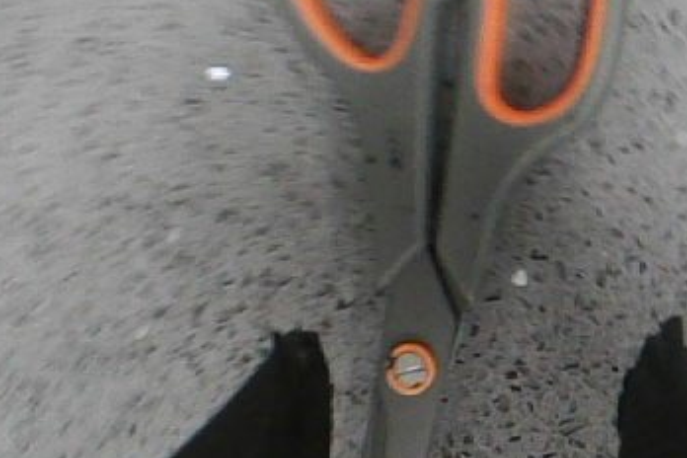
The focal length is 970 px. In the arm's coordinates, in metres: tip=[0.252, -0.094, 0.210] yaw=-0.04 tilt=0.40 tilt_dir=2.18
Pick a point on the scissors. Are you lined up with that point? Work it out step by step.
Scissors: pixel (433, 222)
Where the gripper would land: (575, 274)
Gap right in the image ≈ -0.028 m
Gap up in the image ≈ 0.010 m
Image right, in the arm's axes = (cos(yaw), sin(yaw)) = (cos(-0.04), sin(-0.04)) = (0.999, -0.040)
Image up, in the arm's axes = (-sin(yaw), cos(yaw)) = (0.040, 0.999)
Move = gap right × image right + gap up × image up = -0.028 × (0.999, -0.040) + 0.010 × (0.040, 0.999) = (-0.028, 0.011) m
Goal = tip + move = (0.252, -0.094) + (-0.028, 0.011) = (0.224, -0.083) m
Distance to move = √((-0.028)² + 0.011²) = 0.030 m
Lined up (within 0.02 m)? 0.030 ≥ 0.02, so no
